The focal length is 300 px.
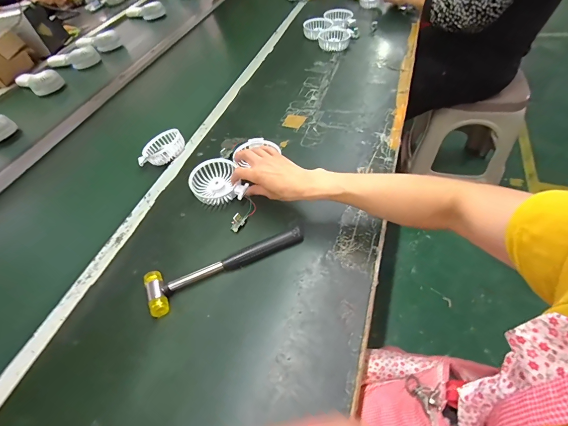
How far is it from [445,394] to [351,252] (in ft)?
0.706

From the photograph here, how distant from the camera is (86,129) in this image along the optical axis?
42.46 inches

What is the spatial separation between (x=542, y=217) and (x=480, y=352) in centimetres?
90.6

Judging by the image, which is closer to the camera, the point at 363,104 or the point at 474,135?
the point at 363,104

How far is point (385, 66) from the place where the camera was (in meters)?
0.798

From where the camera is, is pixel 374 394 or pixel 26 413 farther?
pixel 374 394

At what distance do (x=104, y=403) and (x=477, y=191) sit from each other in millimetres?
500

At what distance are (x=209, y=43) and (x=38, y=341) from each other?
46.12 inches

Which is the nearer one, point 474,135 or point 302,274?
point 302,274

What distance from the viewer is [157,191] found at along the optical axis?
0.574 meters

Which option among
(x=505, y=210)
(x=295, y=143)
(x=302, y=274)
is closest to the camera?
(x=505, y=210)

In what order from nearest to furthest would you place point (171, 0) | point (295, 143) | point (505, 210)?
point (505, 210), point (295, 143), point (171, 0)

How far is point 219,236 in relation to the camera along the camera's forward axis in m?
0.497

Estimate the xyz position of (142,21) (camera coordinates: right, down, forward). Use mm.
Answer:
(-585, -795, 1257)

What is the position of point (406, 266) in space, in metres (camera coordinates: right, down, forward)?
(0.461, 0.203, 1.139)

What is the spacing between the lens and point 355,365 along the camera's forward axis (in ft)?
1.204

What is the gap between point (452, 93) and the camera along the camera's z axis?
41.56 inches

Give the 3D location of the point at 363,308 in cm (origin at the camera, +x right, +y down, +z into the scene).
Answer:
(10.8, 12.9, 40.9)

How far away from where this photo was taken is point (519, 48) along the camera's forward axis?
91.4cm

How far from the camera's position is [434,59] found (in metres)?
0.960

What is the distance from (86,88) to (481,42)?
126.9 cm

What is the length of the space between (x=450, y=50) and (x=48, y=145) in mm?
1309

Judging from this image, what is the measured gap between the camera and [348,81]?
75.5 cm
